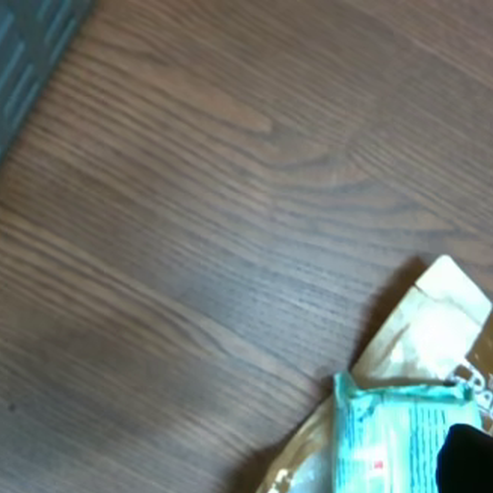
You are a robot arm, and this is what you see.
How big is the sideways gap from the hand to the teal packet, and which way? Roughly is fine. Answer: 0.10 m right.
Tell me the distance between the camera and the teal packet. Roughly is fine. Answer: 0.25 m.
